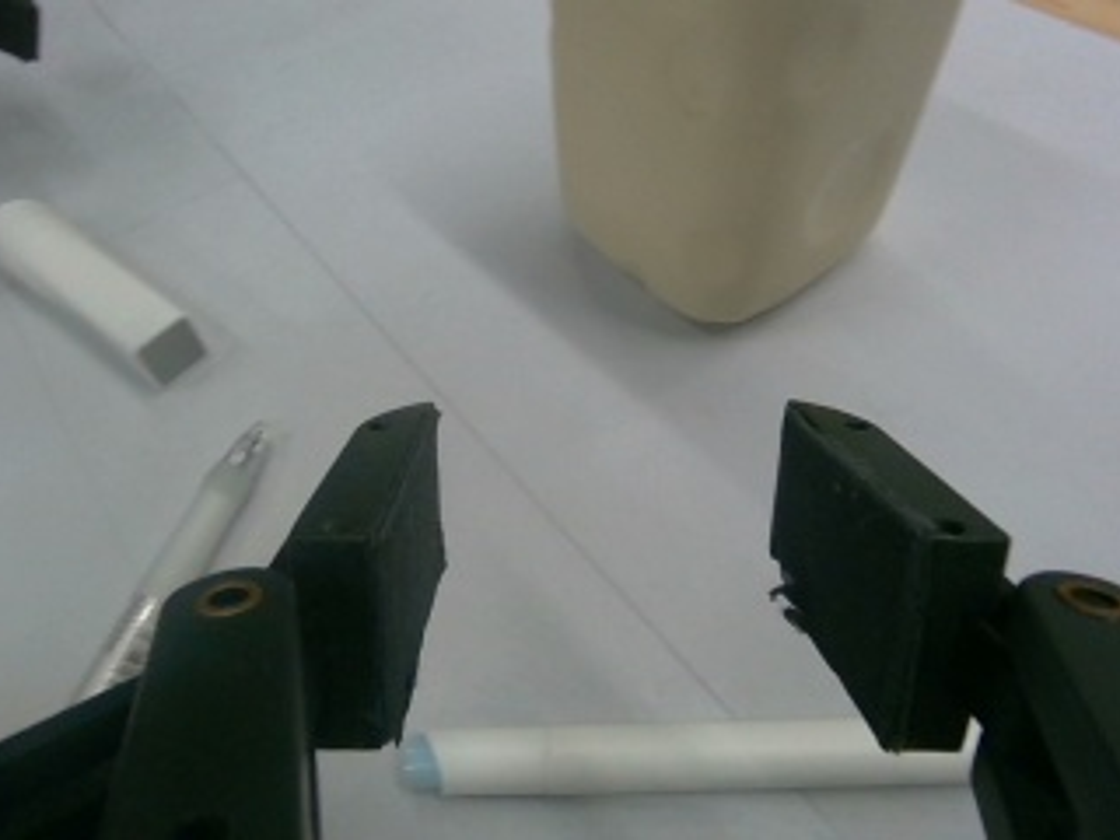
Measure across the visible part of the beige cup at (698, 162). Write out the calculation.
True span ≈ 9.3 cm
Edge pixels: (561, 162), (901, 162)
Apparent span = 901 - 561 = 340 px
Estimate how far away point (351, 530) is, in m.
0.073
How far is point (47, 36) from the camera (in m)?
0.356
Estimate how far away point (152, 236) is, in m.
0.270
